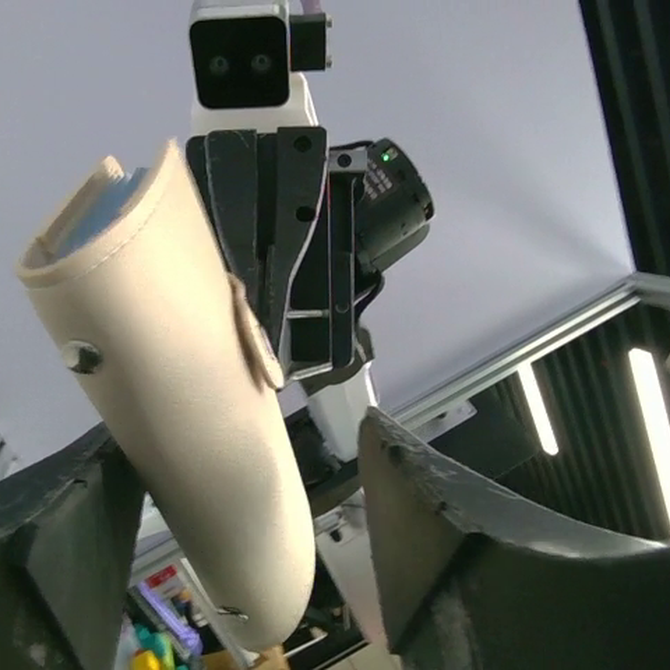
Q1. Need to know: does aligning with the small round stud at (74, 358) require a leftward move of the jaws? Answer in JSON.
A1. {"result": true}

